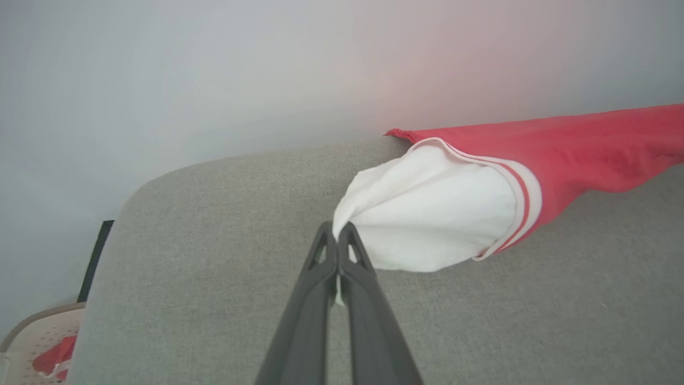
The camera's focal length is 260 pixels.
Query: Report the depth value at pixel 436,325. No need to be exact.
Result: 20 cm.
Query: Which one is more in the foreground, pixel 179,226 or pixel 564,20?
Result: Pixel 179,226.
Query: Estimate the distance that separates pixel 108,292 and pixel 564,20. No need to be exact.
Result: 59 cm.
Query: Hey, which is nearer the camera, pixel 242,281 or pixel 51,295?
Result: Pixel 242,281.
